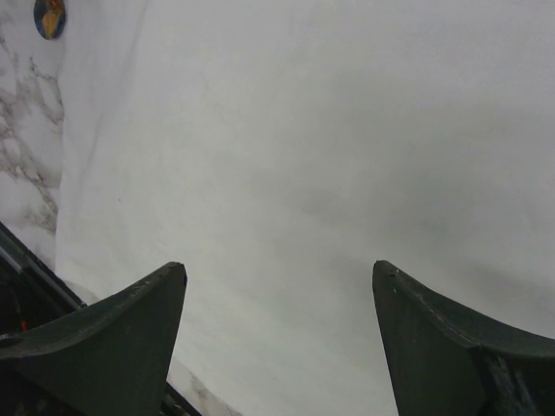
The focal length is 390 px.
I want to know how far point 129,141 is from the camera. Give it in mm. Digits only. 323
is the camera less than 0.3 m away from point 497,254 Yep.
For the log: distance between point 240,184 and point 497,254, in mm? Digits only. 158
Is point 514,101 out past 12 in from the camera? Nope.
